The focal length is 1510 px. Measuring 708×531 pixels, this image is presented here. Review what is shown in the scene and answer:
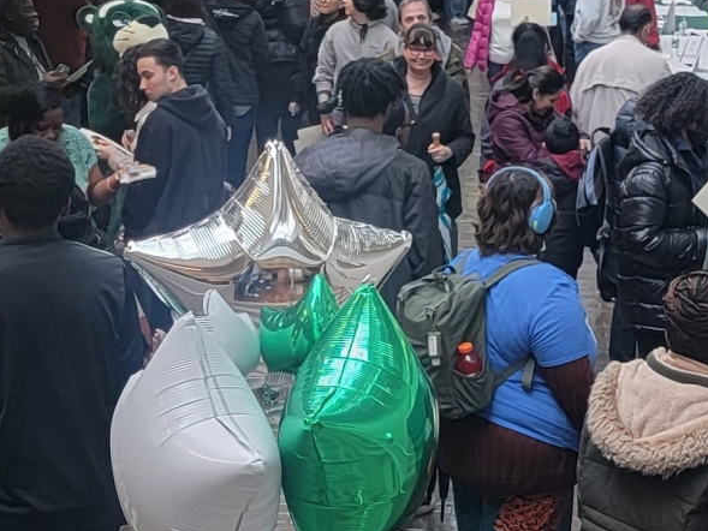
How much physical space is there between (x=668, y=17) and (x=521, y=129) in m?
5.41

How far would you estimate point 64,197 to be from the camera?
3334 millimetres

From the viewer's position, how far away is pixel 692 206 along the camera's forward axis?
5.17 m

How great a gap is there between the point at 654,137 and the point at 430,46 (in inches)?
71.8

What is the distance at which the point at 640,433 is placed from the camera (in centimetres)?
319

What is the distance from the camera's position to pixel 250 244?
141 inches

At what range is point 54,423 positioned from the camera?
3373mm

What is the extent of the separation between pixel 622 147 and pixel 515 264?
194 centimetres

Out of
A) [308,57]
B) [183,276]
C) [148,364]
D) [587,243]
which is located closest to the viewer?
[148,364]

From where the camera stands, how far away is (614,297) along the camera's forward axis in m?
5.81

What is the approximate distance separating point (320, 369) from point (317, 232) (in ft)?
2.14

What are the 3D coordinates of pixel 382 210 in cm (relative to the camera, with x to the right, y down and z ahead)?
(9, -18, 493)

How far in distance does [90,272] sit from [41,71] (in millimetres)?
4018

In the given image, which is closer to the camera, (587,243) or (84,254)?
(84,254)

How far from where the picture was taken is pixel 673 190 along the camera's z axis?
5.12 m

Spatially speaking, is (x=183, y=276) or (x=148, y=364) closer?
(x=148, y=364)

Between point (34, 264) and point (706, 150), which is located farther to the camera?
point (706, 150)

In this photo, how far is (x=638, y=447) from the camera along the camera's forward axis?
10.3 feet

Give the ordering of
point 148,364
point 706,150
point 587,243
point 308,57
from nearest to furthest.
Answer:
point 148,364, point 706,150, point 587,243, point 308,57

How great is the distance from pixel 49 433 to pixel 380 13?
16.7 feet

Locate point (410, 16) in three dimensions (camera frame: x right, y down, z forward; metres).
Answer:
(0.30, -1.34, 8.10)

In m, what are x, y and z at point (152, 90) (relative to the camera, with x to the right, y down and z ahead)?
(-0.78, -0.67, 5.79)

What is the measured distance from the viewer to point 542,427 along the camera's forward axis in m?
3.86
